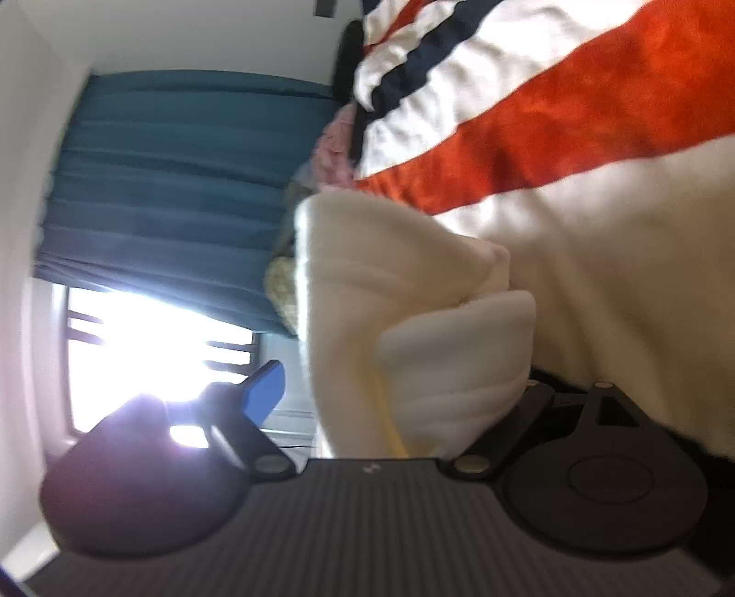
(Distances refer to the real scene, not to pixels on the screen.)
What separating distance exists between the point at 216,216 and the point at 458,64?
151.9cm

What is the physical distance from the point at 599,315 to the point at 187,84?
2.06m

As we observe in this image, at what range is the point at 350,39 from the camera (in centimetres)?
113.7

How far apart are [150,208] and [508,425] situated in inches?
73.71

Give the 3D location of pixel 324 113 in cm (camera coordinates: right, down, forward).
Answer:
(-26.4, -91.3, 161.3)

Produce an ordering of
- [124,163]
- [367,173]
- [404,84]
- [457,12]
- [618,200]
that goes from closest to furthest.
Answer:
[618,200] → [457,12] → [404,84] → [367,173] → [124,163]

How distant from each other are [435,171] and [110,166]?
1.92 meters

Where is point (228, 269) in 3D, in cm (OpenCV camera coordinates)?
(-70.8, -9.2, 155.6)

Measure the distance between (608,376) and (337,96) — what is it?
1.76 meters

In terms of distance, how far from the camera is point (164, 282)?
1.50 m

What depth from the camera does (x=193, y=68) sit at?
55.02 inches

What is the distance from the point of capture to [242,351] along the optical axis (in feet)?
5.92

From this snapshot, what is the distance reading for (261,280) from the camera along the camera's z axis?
1586mm

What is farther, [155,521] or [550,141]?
[550,141]

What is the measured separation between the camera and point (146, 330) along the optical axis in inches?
67.04

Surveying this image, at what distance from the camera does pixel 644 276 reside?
110 millimetres

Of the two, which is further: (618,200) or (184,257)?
(184,257)

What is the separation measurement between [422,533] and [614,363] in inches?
4.89

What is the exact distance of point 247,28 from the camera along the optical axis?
1122mm

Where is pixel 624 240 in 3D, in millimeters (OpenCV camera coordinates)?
(111, -21, 122)

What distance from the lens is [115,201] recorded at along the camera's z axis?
140.1 centimetres

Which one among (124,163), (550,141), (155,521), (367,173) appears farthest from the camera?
(124,163)

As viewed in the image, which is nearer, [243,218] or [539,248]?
[539,248]
